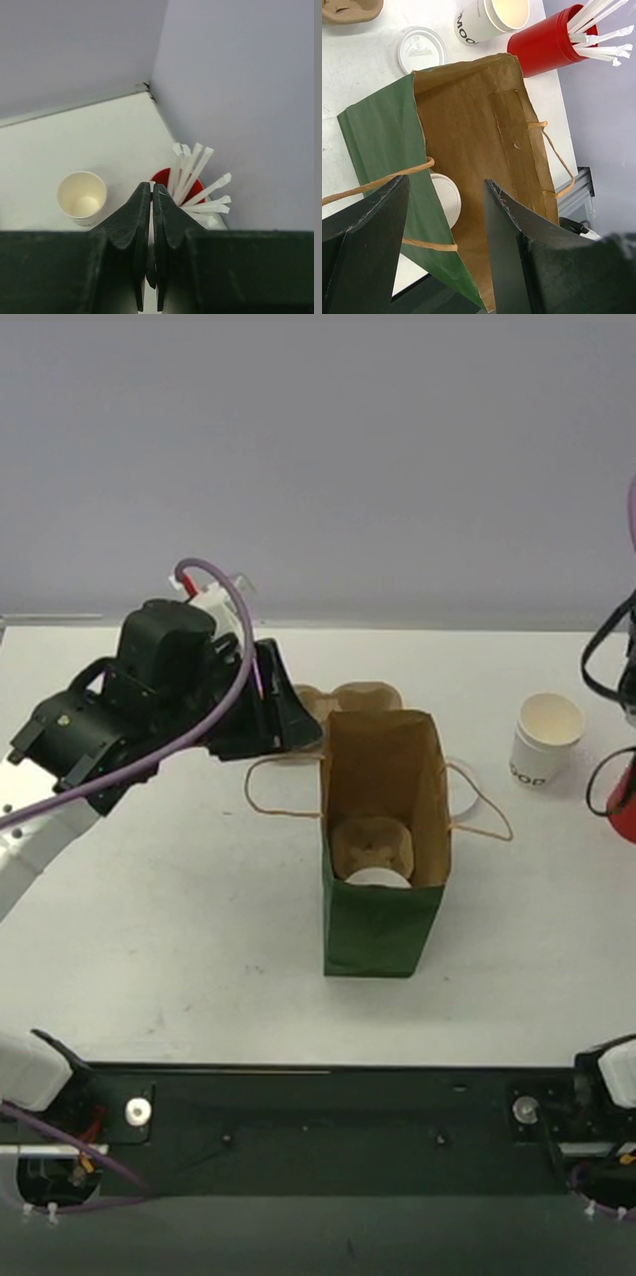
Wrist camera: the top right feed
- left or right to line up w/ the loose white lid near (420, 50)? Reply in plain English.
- With respect to the fingers, the loose white lid near (420, 50) is located on the left.
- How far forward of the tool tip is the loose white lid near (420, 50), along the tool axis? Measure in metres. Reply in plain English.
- Counting only the direction the gripper points, the loose white lid near (420, 50) is ahead of the jaw tips by 0.363 m.
